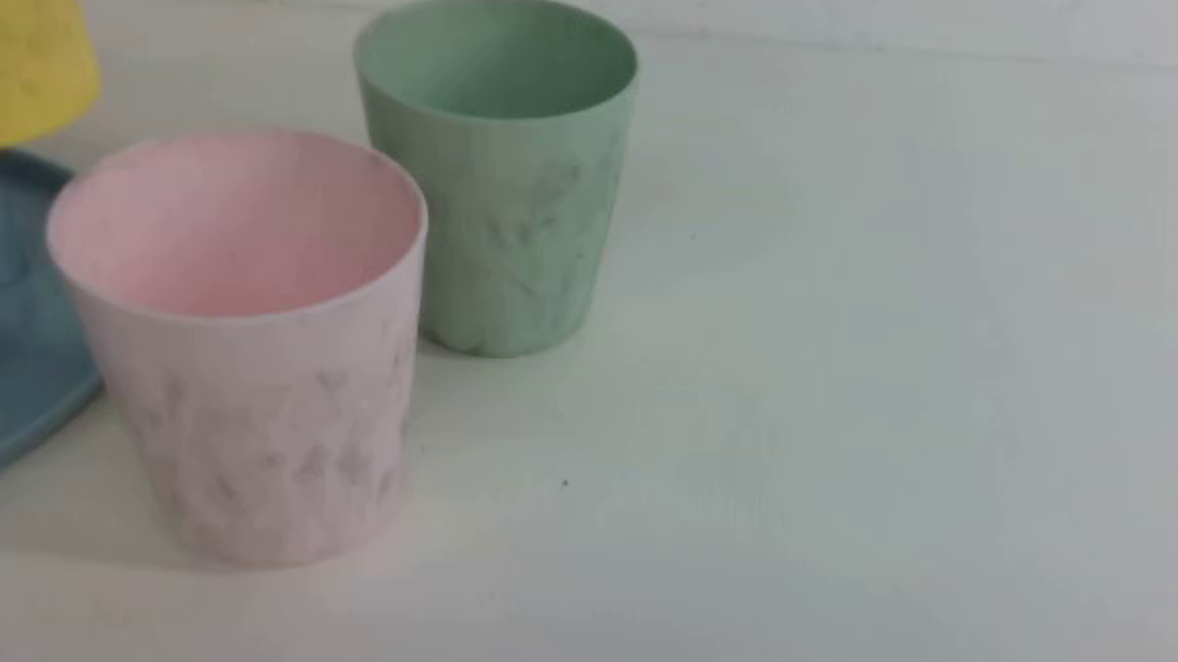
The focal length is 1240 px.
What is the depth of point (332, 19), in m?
0.554
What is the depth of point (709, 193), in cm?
47.1
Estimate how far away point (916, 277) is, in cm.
44.2
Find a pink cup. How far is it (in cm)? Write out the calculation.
Pixel: (242, 267)
Endpoints: (237, 134), (237, 562)
Size in the image = 562 - 134 = 428 px
Actual size ≈ 10.3 cm
Distance from the camera = focal length · actual size / size in the image = 1240 · 10.3 / 428 = 29.8 cm
